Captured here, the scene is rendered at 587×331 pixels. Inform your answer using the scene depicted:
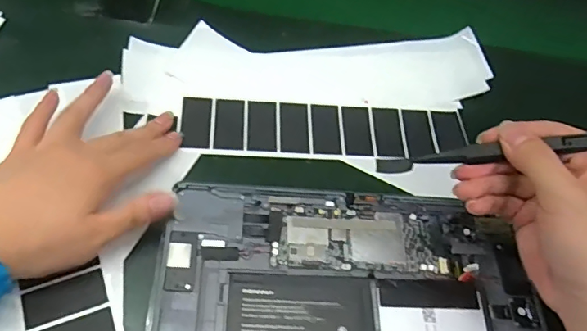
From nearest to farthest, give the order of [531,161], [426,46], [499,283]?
[531,161]
[499,283]
[426,46]

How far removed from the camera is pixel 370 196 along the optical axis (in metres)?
0.363

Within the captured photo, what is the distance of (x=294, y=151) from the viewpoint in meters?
0.397

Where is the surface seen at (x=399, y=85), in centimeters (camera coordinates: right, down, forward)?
(9.7, -7.2, 44.4)

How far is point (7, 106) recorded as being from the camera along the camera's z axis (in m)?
0.380

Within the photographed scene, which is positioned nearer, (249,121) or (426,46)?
(249,121)

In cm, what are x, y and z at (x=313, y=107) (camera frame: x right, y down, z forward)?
(1.8, -5.0, 42.1)

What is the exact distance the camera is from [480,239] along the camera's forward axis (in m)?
0.359

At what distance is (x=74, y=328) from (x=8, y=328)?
0.129 feet

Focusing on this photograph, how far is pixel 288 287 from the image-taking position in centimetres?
32.1

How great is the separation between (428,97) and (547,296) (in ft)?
0.667

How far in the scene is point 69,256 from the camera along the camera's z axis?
0.296 m

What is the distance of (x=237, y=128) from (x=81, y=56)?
0.155 m

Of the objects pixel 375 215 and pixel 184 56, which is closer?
pixel 375 215

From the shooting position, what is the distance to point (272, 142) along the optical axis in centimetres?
39.9

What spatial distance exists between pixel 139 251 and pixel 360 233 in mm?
154

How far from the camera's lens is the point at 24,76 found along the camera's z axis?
409 mm

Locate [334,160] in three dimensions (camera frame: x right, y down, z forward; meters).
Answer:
(0.033, -0.004, 0.397)

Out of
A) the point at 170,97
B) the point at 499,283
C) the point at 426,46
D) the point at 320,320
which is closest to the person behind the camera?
the point at 320,320

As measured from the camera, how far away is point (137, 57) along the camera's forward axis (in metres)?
0.408

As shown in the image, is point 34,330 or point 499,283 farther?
point 499,283

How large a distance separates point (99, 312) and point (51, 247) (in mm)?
55

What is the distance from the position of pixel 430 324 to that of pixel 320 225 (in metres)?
0.097
